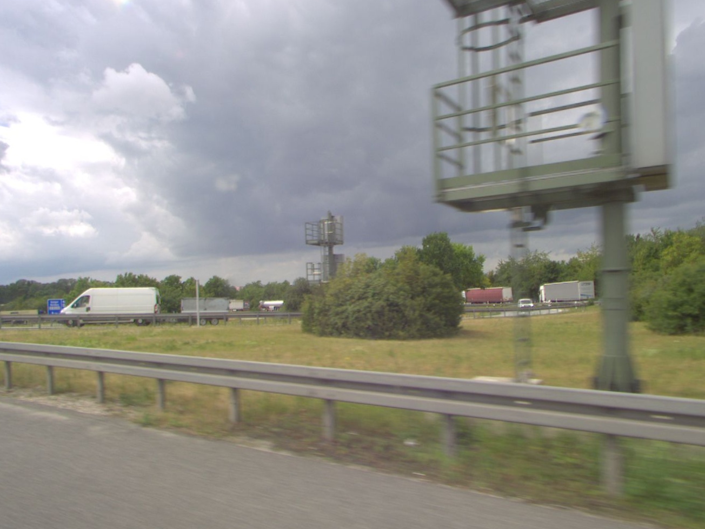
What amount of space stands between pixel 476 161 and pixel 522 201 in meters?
1.24

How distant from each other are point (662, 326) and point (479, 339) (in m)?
7.65

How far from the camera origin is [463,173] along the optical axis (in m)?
6.67

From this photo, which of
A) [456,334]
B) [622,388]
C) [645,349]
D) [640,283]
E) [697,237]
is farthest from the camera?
[697,237]

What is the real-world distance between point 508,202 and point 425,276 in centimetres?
1666

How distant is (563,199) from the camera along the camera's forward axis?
585 centimetres

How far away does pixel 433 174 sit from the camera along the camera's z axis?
18.9 ft

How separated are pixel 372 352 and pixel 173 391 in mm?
7621

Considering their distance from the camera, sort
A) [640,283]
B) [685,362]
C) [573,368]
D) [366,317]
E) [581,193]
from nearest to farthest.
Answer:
[581,193], [573,368], [685,362], [366,317], [640,283]

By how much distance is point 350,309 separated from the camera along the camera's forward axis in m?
21.4

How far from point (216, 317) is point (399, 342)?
63.9 ft

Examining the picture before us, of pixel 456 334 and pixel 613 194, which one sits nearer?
pixel 613 194

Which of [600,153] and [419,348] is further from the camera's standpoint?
[419,348]

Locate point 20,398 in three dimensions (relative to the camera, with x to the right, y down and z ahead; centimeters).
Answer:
(-479, 186, 761)

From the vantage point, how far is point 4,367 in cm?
1057

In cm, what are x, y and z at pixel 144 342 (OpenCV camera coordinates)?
(-683, 247, 1733)

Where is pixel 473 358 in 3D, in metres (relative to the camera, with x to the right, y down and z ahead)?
(3.09, 2.31, 13.45)

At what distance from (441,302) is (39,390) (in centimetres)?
1649

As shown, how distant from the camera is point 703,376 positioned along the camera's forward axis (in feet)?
32.9

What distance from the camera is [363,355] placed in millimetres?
14146

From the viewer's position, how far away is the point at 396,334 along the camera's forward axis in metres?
20.5

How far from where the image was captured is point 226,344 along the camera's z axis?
16.6 m

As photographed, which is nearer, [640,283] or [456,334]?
[456,334]
